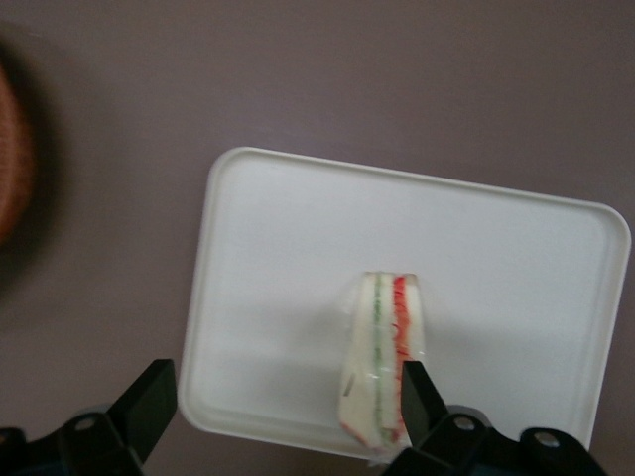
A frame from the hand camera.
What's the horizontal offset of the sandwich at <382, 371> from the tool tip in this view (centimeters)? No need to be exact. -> right: 7
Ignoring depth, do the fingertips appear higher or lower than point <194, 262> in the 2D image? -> lower
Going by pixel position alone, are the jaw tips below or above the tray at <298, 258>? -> below
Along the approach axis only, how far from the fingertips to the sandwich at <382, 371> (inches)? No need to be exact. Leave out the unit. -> 7
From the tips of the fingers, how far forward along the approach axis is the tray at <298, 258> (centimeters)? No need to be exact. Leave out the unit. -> 20
